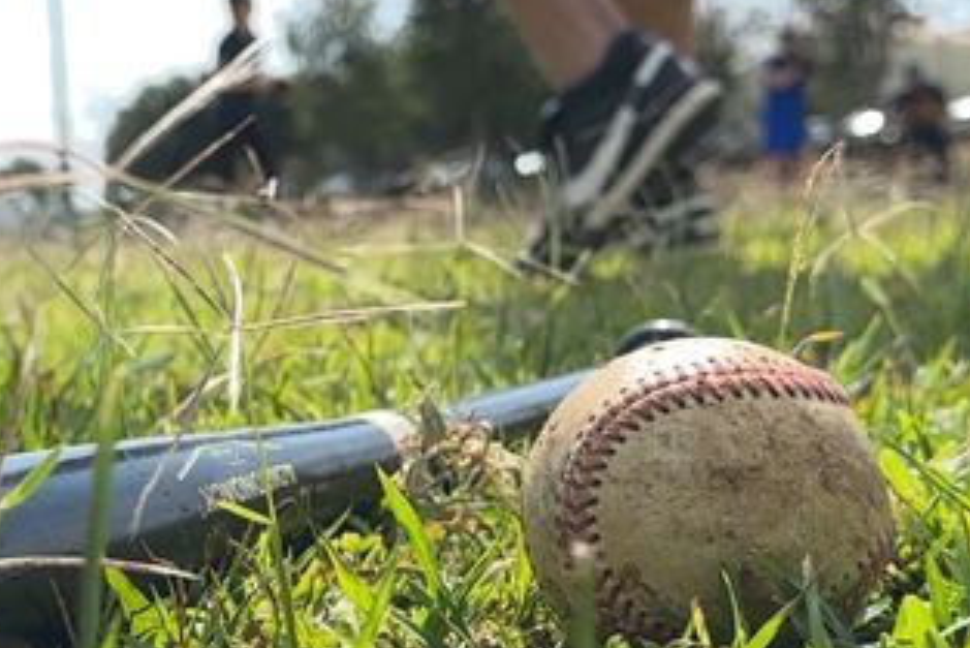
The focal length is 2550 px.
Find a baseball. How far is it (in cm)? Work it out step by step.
Pixel: (705, 491)
Opposite edges: (522, 500), (881, 482)
Span in pixels = √((881 - 522)² + (500 - 482)²) = 359 px
Physical span ≈ 7.4 cm
Distance from the camera = focal length × physical span / span in pixels = 2550 × 7.4 / 359 = 52.6 cm
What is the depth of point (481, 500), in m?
0.574
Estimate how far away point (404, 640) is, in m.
0.523
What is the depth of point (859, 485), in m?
0.528
